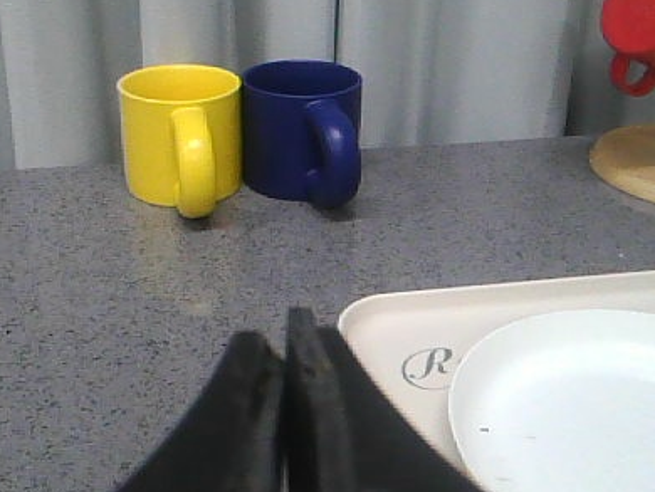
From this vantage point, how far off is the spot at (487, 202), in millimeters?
It's roughly 602 millimeters from the lens.
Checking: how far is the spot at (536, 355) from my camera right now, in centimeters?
I'd say 42.8 centimeters.
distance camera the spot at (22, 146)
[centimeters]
That's 63.3 centimeters.
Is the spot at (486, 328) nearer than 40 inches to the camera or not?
yes
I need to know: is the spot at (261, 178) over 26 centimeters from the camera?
yes
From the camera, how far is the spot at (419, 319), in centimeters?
46.6 centimeters.
